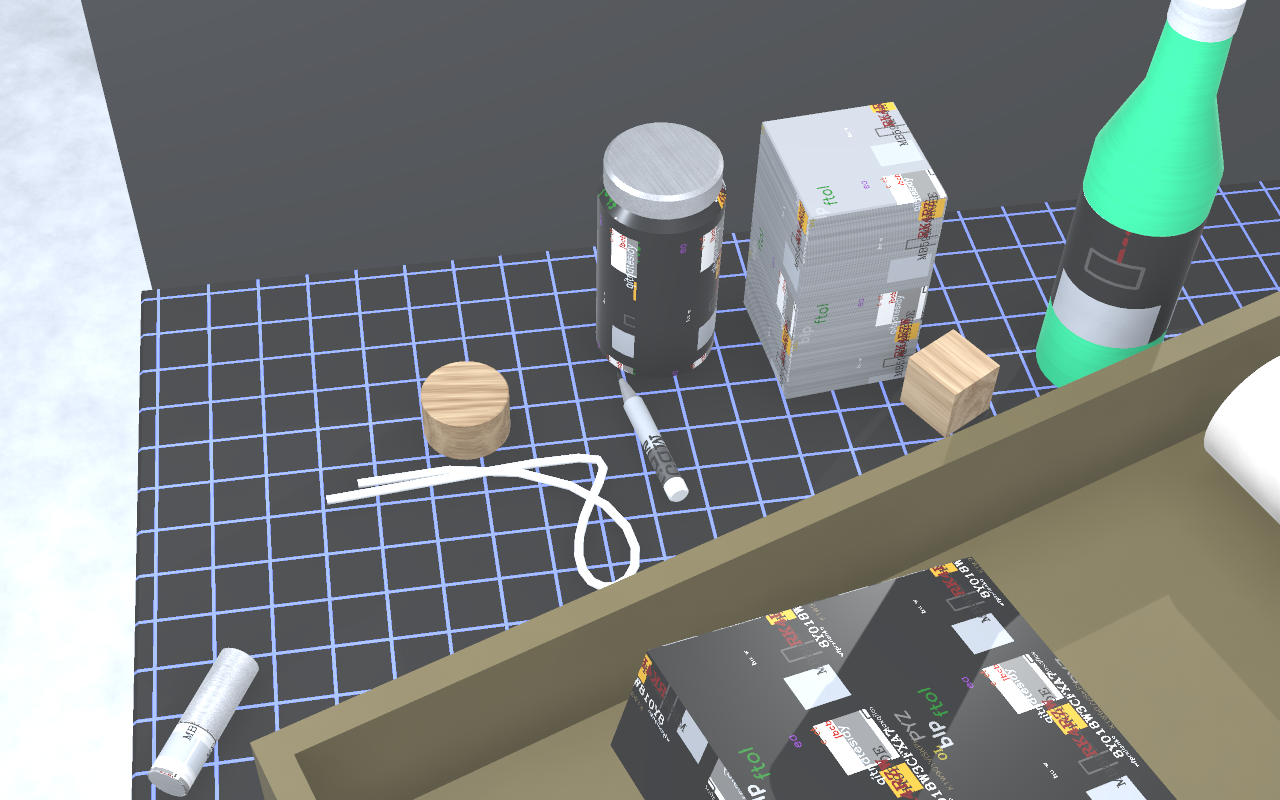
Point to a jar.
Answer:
[659, 249]

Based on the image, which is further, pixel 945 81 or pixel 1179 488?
pixel 945 81

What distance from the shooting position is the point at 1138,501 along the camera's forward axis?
0.858 meters

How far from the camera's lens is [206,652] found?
788mm

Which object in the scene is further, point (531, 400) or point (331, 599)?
point (531, 400)

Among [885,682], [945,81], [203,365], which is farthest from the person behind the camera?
[945,81]

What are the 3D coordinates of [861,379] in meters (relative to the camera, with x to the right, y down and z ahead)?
(0.113, -0.010, 0.904)

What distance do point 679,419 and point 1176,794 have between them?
0.295 meters

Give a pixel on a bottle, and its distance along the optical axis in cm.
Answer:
(1142, 202), 80.7 cm

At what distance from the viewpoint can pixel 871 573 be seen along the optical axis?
0.811 m

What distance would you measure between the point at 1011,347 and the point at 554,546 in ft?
0.893

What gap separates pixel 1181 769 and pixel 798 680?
0.195 m

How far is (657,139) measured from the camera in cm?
84.0

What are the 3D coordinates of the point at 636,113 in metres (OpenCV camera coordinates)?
(-0.002, -0.167, 1.028)

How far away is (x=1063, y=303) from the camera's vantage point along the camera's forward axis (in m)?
0.879

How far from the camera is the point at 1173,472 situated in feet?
2.857

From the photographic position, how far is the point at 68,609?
5.460 ft

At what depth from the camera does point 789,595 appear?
0.785 meters

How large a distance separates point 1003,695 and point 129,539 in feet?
3.947
